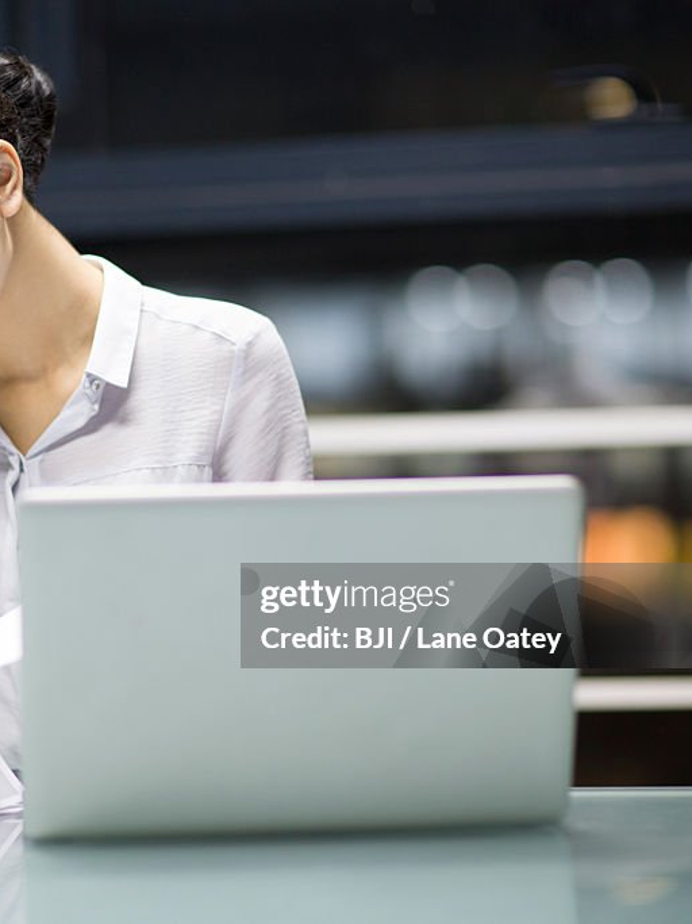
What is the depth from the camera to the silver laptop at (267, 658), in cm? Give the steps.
Edge pixels: (19, 662), (578, 644)
Actual size across the line of sight ≈ 32.4 cm
Size in pixels = √((578 − 19)² + (662 − 644)²) = 559 px
Focal length ≈ 3220 px
Depth = focal length × actual size ÷ size in pixels = 3220 × 32.4 ÷ 559 = 186.6 cm
